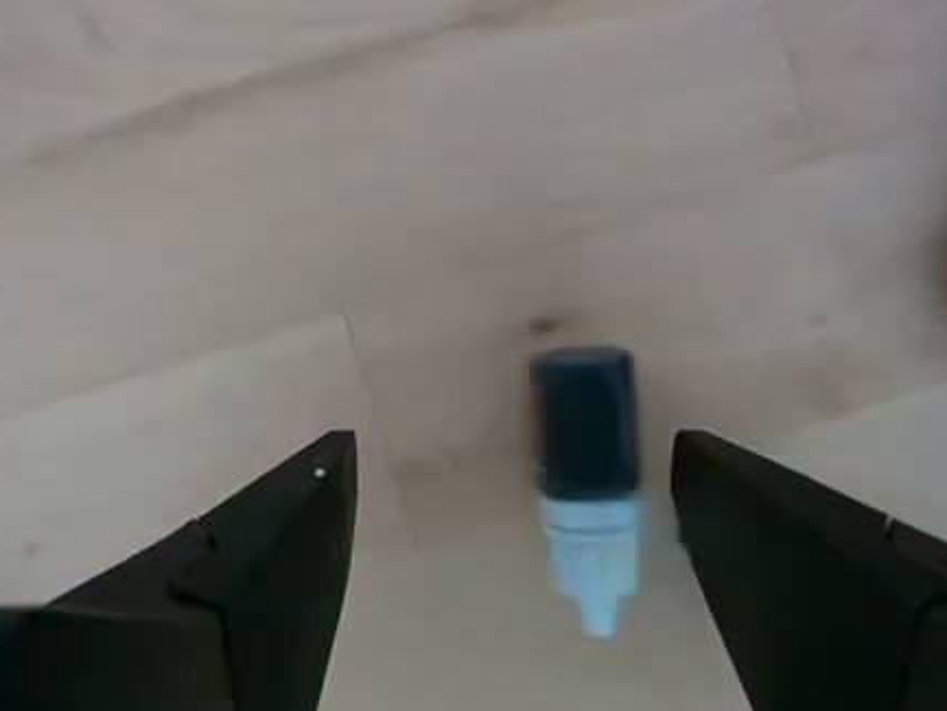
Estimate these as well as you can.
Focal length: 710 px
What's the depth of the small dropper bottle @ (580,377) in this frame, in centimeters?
11.9 cm
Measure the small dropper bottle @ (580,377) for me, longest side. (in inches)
2.0 in
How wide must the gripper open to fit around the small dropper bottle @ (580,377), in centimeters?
1.6 cm
